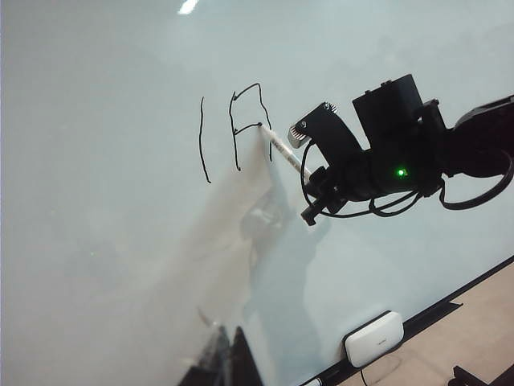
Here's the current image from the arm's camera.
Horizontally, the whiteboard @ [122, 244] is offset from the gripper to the left.
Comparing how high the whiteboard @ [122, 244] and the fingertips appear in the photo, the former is higher.
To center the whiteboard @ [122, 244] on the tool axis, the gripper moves 18.3 centimetres to the left and 21.7 centimetres down.
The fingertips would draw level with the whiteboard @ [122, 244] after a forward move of 32.9 centimetres.
